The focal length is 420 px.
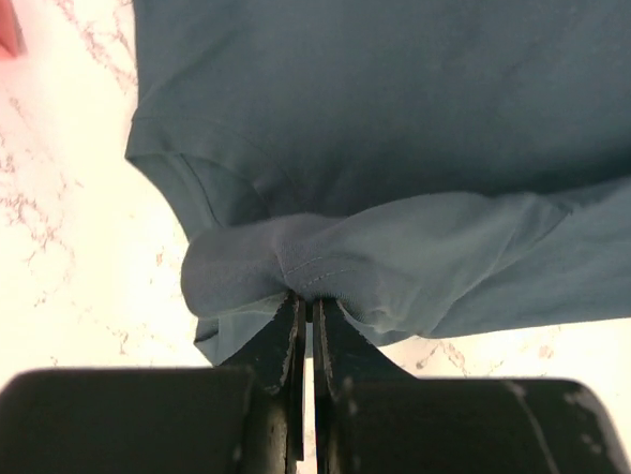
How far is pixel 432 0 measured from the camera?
0.847ft

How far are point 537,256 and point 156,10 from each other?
0.30m

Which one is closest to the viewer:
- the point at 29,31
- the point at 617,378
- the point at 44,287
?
the point at 29,31

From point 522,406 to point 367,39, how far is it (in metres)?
0.28

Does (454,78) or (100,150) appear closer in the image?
(454,78)

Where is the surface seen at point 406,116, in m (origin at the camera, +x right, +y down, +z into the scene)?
(0.061, -0.080, 0.280)

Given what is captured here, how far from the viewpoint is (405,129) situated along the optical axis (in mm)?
282

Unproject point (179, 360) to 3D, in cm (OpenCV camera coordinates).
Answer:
(-11.7, 10.7, 36.1)

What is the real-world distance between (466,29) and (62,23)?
27.2cm

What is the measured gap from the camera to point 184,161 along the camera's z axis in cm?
30.7

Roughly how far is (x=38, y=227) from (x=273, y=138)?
0.691 ft

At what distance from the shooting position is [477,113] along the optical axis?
27.3cm

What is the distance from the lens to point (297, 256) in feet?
0.56

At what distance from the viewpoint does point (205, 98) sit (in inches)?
11.50

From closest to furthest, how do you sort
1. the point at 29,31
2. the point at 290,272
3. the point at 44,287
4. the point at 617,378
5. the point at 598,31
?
the point at 290,272
the point at 598,31
the point at 29,31
the point at 617,378
the point at 44,287

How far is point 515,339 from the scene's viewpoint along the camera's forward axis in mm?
318

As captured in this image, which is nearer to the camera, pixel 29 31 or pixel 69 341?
pixel 29 31

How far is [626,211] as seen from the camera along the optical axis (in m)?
0.27

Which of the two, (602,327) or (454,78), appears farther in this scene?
(602,327)

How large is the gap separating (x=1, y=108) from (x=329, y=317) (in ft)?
1.10

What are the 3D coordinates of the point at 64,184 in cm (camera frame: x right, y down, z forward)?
(-19.5, -4.0, 32.4)

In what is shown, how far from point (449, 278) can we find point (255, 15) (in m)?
0.21

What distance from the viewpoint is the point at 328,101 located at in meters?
0.28
